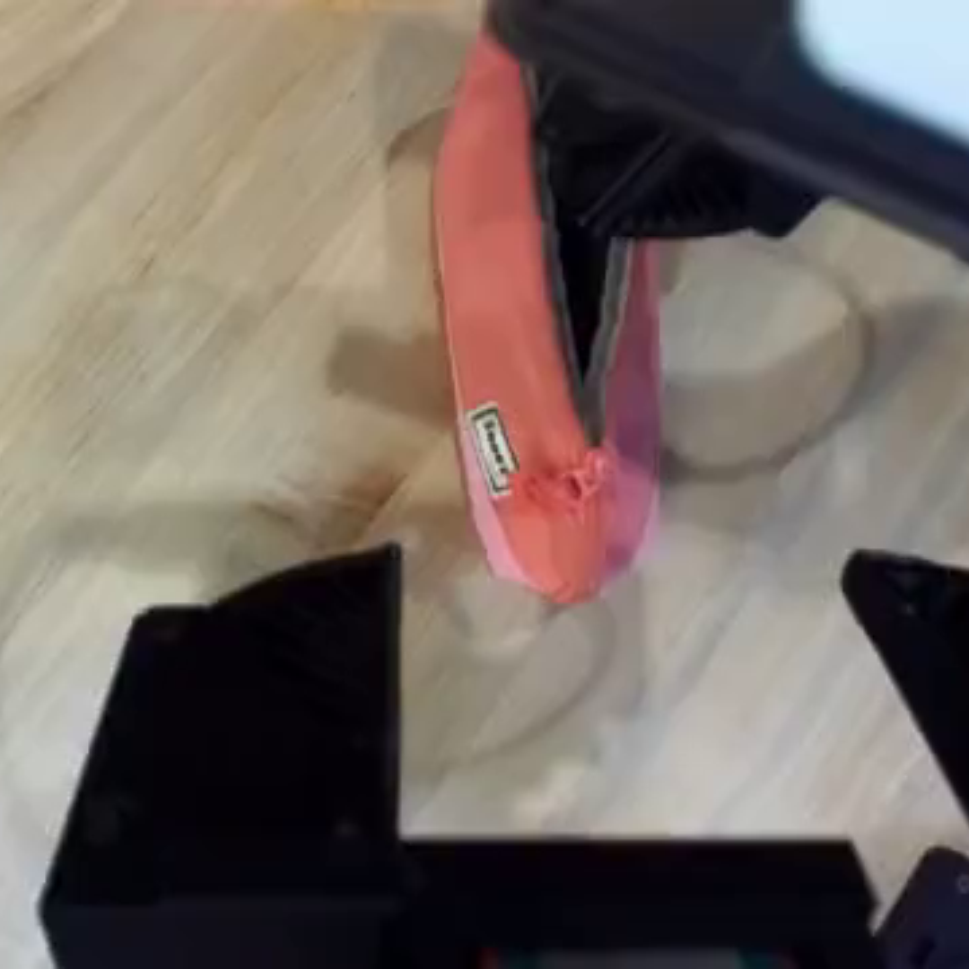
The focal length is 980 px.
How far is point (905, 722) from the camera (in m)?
0.45
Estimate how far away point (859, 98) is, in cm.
12.4
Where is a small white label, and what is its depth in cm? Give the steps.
Location: (499, 461)
Edges: (479, 407), (507, 491)
Apparent size = √((507 − 479)² + (491 − 407)²) = 89 px
True size ≈ 3.5 cm
Distance = focal length × true size / apparent size = 980 × 3.5 / 89 = 38.5 cm
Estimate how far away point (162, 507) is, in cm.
41.8
